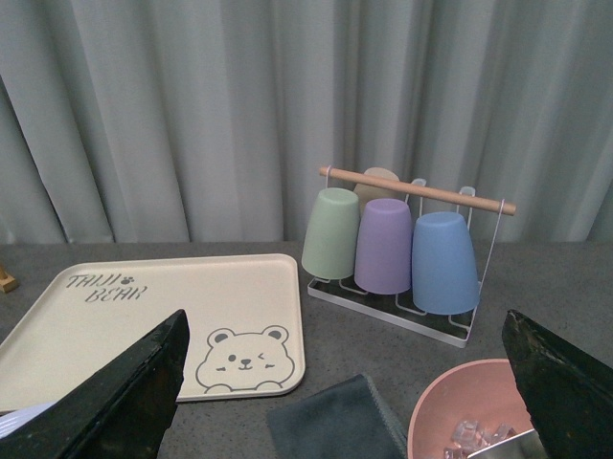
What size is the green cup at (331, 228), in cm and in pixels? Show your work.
Actual size ~ 12.1 cm
Edges: (326, 279), (336, 187)
Size in the image = sqrt((336 - 326)**2 + (279 - 187)**2) = 93 px
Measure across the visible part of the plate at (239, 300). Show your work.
Actual size ~ 38.2 cm
Edges: (6, 340), (301, 322)
Size in the image = sqrt((301 - 6)**2 + (340 - 322)**2) = 296 px
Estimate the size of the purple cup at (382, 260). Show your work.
Actual size ~ 11.7 cm
Edges: (382, 294), (384, 198)
Size in the image = sqrt((384 - 382)**2 + (294 - 198)**2) = 96 px
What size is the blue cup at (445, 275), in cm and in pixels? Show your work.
Actual size ~ 11.6 cm
Edges: (442, 213), (447, 314)
Size in the image = sqrt((447 - 442)**2 + (314 - 213)**2) = 101 px
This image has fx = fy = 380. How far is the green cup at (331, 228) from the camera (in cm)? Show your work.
Depth = focal length * actual size / size in the image = 380 * 12.1 / 93 = 49.4 cm
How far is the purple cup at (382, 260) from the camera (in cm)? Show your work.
Depth = focal length * actual size / size in the image = 380 * 11.7 / 96 = 46.3 cm
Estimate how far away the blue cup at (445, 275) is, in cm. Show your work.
Depth = focal length * actual size / size in the image = 380 * 11.6 / 101 = 43.6 cm
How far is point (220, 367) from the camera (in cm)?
44.5
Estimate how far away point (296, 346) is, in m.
0.473
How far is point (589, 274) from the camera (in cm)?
60.7
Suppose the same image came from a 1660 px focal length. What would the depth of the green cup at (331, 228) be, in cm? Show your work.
Depth = focal length * actual size / size in the image = 1660 * 12.1 / 93 = 216.0 cm
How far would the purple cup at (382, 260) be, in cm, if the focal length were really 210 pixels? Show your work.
Depth = focal length * actual size / size in the image = 210 * 11.7 / 96 = 25.6 cm
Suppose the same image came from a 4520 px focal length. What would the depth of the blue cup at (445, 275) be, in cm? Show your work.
Depth = focal length * actual size / size in the image = 4520 * 11.6 / 101 = 519.1 cm
